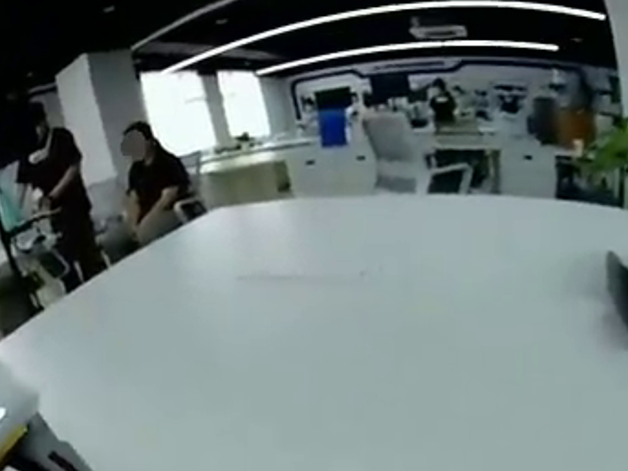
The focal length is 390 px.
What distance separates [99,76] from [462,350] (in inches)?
159.11

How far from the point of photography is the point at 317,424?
30.5 centimetres

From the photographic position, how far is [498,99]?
15.054ft

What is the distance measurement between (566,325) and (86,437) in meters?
0.565

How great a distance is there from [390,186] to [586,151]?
4.833ft

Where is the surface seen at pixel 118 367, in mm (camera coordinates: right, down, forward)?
(-257, 163, 437)

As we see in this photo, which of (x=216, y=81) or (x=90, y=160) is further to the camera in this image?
(x=216, y=81)

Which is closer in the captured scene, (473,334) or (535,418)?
(535,418)

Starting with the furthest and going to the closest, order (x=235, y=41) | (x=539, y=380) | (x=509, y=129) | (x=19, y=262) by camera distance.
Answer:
1. (x=235, y=41)
2. (x=509, y=129)
3. (x=19, y=262)
4. (x=539, y=380)

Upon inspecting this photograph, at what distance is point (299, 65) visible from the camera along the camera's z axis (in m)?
5.692

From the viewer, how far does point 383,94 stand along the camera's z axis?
5.152 meters

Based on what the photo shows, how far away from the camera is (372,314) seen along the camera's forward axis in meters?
0.478

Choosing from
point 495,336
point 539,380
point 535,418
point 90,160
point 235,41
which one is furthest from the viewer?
point 235,41

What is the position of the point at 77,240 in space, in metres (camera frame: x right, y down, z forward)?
(-1.420, -0.040, 2.050)

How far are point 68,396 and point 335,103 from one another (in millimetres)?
5000

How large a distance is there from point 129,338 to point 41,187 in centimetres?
187.8

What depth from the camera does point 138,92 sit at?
362.6 cm

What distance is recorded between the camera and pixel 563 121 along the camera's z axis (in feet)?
7.709

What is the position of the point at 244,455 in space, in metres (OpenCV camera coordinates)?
(-0.057, 0.179, 0.277)

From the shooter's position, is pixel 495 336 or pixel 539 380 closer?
pixel 539 380

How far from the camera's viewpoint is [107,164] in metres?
3.333

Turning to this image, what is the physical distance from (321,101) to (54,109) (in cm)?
333.6

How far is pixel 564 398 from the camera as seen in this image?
28.1 centimetres
